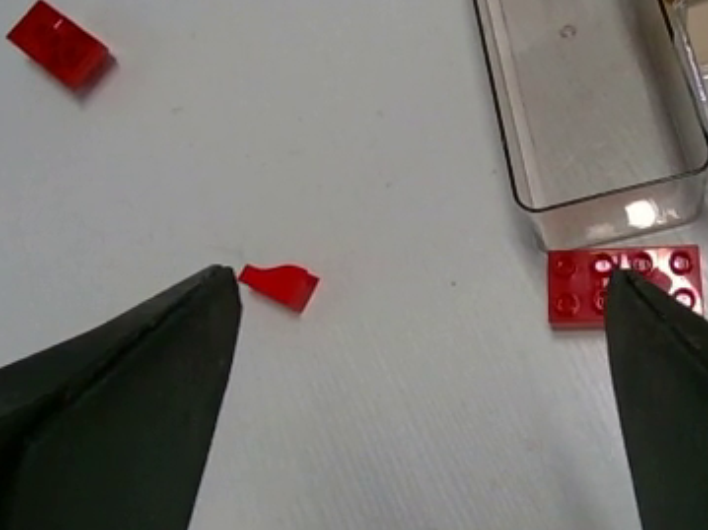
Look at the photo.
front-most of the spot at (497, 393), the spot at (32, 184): the spot at (497, 393)
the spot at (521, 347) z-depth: 34.0 cm
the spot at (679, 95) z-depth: 34.0 cm
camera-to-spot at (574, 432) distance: 32.3 cm
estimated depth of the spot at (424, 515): 33.6 cm
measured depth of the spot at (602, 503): 31.1 cm
